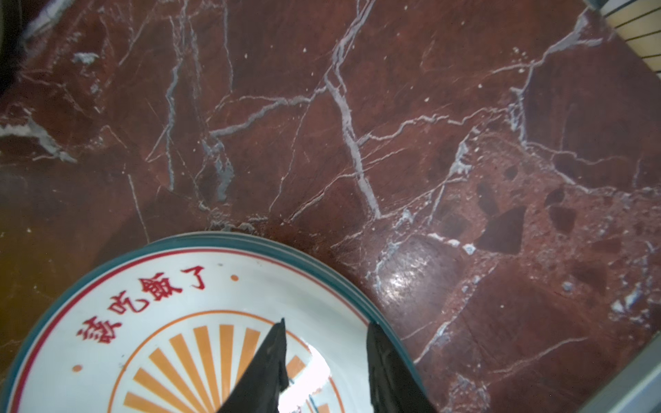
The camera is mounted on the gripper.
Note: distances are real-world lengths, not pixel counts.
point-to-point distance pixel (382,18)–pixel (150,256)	168 mm.
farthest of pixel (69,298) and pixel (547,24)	Pixel (547,24).
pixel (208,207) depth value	140 mm.
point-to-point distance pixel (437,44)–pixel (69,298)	221 mm.
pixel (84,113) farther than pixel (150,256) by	37 mm.
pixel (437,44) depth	133 mm.
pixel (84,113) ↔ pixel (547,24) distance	276 mm.
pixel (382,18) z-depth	134 mm.
